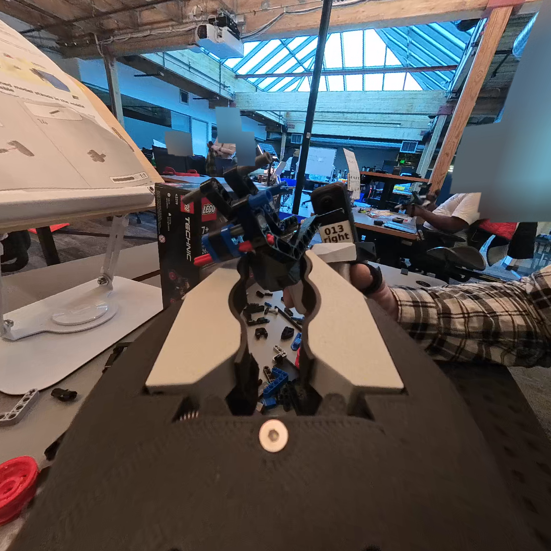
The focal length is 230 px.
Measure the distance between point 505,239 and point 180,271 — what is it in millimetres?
2073

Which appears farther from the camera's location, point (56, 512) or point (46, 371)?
point (46, 371)

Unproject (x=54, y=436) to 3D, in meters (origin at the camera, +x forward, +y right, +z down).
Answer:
(0.195, -0.187, 0.136)

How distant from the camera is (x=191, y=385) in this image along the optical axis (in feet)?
0.205

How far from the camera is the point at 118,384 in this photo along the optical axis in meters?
0.063

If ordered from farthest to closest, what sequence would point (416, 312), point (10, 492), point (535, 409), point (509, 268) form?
point (509, 268), point (535, 409), point (416, 312), point (10, 492)

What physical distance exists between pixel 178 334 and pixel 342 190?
0.839ft

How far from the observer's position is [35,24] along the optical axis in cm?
466.1

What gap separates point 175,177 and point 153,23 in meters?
4.393

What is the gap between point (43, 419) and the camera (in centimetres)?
20.6

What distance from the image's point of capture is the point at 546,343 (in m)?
0.284

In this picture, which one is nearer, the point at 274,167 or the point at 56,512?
the point at 56,512

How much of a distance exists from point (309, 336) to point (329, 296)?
0.080 feet

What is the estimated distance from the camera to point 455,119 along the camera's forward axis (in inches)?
119.30

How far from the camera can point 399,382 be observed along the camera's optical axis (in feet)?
0.207

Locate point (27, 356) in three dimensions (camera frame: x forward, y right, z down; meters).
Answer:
(0.258, -0.276, 0.091)

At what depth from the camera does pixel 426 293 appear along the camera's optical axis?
311 millimetres
